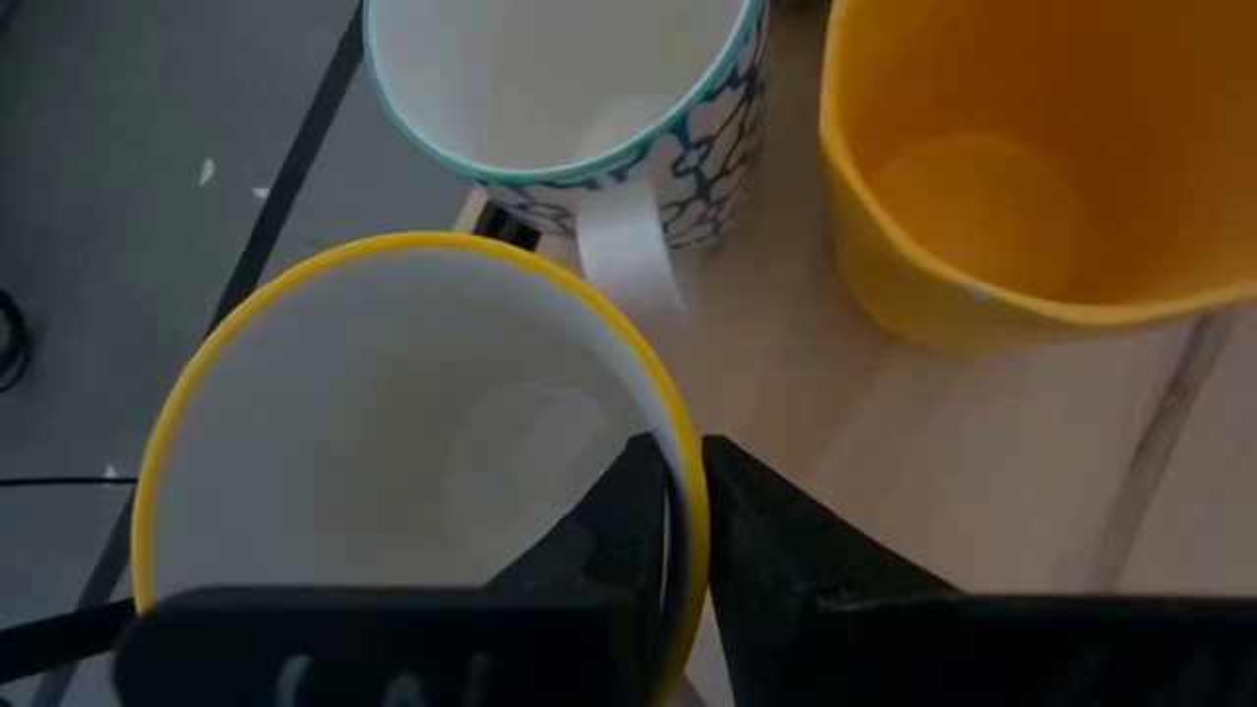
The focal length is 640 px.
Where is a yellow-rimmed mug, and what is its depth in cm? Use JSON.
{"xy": [417, 393], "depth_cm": 13.3}
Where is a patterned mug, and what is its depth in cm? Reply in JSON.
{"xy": [617, 167], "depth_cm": 11.4}
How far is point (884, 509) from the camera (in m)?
0.188
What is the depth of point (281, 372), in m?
0.112
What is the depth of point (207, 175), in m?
1.444
